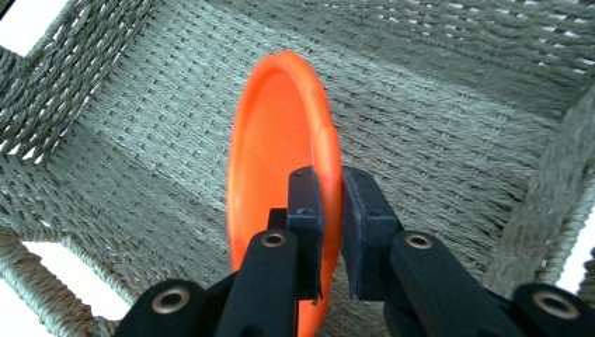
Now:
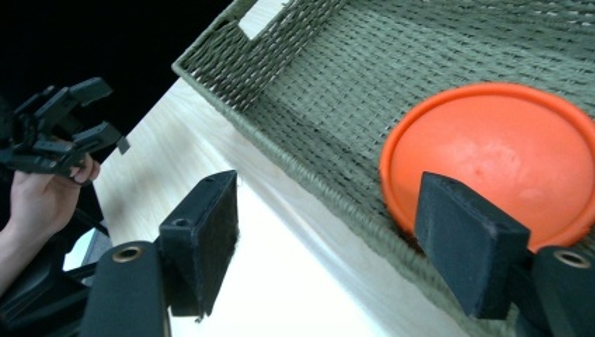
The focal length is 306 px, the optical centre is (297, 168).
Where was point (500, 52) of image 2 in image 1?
[349, 64]
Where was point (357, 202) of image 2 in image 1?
[215, 272]
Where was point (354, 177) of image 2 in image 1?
[208, 238]
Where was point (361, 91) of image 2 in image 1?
[203, 118]
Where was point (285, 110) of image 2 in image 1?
[111, 146]
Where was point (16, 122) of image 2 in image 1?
out of view
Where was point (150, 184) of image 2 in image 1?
out of view
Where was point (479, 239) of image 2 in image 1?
on the gripper
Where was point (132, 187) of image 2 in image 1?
out of view
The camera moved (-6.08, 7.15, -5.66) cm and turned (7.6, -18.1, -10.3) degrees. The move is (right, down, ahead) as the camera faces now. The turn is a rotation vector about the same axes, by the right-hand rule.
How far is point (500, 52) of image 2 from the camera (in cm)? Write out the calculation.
In image 1: (349, 64)
Lens distortion: small
With the camera's turn undone = (349, 64) rotated by (-7.6, 18.1, 10.3) degrees = (470, 119)
Disparity in y = 119 - 52 = 67 px
Pixels from centre = 119 - 168 = -49 px
Depth = (focal length × move down - pixels from centre × move ahead) / disparity = (306 × 7.15 - (-49) × (-5.66)) / 67 = (2187.9 - 277.34) / 67 = 1910.56 / 67 = 28.5 cm
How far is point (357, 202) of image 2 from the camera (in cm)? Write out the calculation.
In image 1: (215, 272)
Lens distortion: small
With the camera's turn undone = (215, 272) rotated by (-7.6, 18.1, 10.3) degrees = (291, 306)
Disparity in y = 306 - 202 = 104 px
Pixels from centre = 306 - 168 = 138 px
Depth = (focal length × move down - pixels from centre × move ahead) / disparity = (306 × 7.15 - 138 × (-5.66)) / 104 = (2187.9 - (-781.08)) / 104 = 2968.98 / 104 = 28.5 cm
